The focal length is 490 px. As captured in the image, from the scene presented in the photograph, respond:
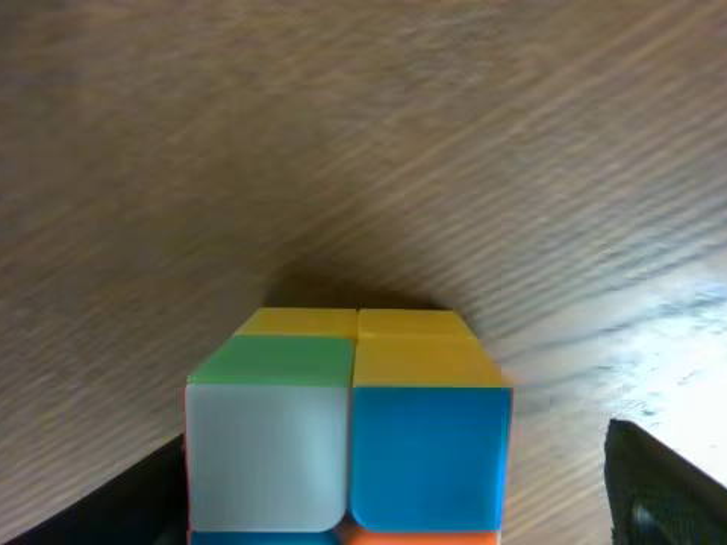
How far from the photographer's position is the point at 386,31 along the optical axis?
0.11 meters

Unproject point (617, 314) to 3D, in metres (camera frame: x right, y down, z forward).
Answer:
(0.065, 0.011, 0.120)

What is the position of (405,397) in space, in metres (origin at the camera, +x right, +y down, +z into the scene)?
(0.006, 0.018, 0.073)

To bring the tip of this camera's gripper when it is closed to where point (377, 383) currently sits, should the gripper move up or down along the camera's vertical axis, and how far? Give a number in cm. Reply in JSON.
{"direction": "up", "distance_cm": 1.8}

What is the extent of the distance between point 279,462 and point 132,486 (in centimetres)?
2.0

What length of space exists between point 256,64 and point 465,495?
10.0 centimetres

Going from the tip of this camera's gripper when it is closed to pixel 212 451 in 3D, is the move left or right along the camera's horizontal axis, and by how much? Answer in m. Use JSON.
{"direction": "left", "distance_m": 0.029}

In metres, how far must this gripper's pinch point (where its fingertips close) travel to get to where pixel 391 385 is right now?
0.03

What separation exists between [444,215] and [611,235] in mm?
42

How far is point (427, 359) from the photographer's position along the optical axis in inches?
3.34

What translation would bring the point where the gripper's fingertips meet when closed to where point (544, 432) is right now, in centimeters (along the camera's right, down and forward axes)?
(4.0, 0.7, 3.1)

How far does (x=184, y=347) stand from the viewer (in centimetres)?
12.5

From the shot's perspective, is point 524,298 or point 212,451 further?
point 524,298

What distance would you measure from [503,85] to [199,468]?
0.10 meters

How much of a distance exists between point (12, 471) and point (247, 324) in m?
0.08

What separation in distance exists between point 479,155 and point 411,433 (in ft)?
0.23

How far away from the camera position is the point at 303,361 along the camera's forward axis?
0.08m

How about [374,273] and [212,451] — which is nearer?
[212,451]

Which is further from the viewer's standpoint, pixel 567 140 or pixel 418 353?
pixel 567 140

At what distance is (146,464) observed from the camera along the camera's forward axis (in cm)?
7.8

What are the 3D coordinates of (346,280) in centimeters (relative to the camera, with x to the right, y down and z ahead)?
(-0.4, 0.2, 12.1)

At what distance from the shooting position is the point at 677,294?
0.12 meters

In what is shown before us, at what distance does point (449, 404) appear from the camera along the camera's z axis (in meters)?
0.07

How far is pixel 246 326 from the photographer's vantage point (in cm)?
10.6

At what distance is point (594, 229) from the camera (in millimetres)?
117
